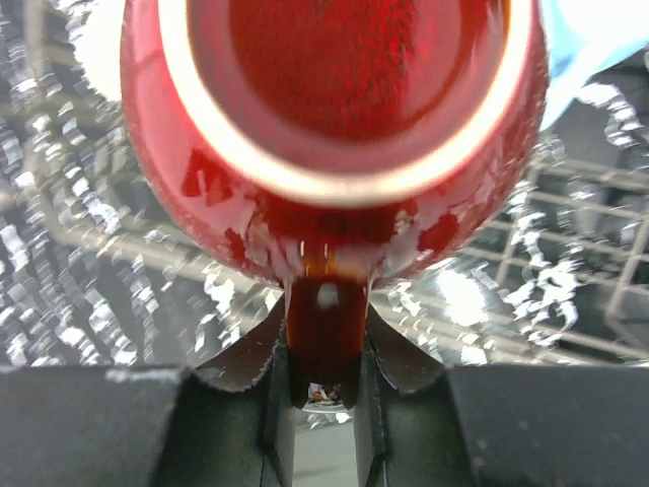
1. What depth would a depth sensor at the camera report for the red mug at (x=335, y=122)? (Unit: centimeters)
8.0
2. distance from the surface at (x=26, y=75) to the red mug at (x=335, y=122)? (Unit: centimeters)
51.8
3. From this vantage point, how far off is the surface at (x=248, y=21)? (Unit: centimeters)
7.8
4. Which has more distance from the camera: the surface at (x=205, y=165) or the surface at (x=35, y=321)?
surface at (x=35, y=321)
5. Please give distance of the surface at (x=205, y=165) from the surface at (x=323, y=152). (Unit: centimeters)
2.5
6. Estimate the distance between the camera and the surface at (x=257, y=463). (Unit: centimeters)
7.9
